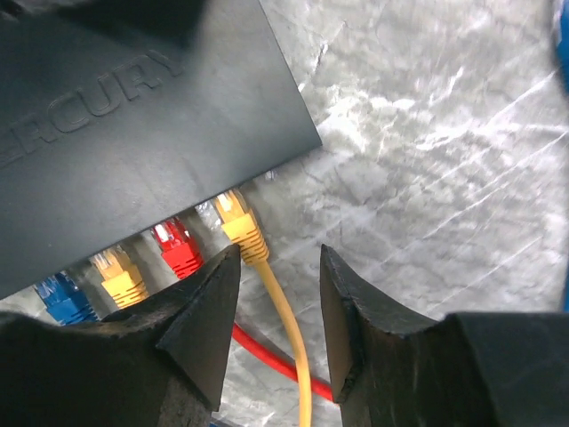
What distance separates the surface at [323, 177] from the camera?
Somewhere near 156 mm.

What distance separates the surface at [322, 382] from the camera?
Somewhere near 180 mm.

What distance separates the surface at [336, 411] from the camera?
Somewhere near 92 mm.

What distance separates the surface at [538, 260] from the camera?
Somewhere near 167 mm.

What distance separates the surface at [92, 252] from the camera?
Somewhere near 139 mm.

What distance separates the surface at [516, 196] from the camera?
Somewhere near 160 mm.

